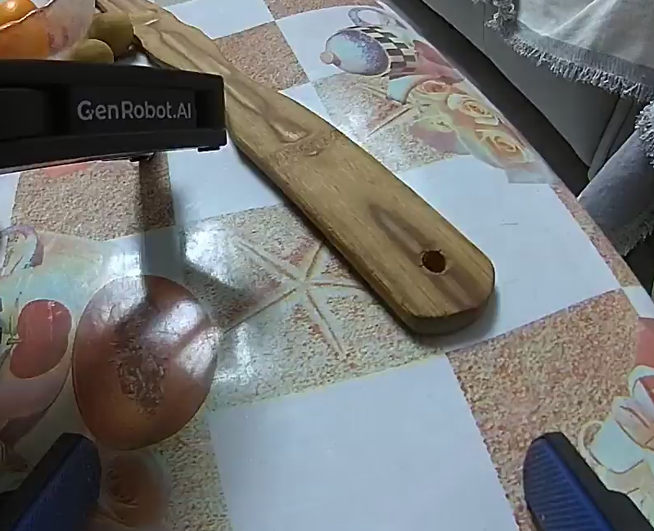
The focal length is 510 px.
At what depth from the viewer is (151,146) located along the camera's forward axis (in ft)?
0.359

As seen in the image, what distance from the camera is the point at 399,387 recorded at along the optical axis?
122mm

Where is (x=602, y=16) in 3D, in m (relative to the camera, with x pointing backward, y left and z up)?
(-0.598, -0.408, 0.373)

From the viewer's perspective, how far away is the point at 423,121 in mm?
182

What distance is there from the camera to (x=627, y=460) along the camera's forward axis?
4.07 inches

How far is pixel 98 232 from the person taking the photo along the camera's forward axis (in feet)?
0.510

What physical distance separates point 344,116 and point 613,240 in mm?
663

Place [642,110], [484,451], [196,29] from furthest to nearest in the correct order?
[642,110], [196,29], [484,451]

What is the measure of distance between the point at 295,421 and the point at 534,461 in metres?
0.058

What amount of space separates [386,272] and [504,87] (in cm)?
106.2

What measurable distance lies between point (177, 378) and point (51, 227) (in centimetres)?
7.9

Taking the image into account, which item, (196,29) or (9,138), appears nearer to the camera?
(9,138)

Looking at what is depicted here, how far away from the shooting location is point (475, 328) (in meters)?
0.131

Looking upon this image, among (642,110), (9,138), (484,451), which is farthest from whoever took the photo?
(642,110)

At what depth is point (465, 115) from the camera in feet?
0.609

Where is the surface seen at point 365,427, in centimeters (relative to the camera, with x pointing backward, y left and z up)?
(-11.6, -0.9, -3.9)

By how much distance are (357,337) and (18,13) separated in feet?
0.861

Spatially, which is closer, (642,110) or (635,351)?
(635,351)

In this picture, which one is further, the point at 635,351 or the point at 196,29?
the point at 196,29

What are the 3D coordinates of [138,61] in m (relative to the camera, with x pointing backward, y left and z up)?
(-0.231, 0.095, 0.106)

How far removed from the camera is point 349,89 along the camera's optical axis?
0.197 metres

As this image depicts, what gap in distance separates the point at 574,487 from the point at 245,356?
0.281 feet

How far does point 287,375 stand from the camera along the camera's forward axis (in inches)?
4.93
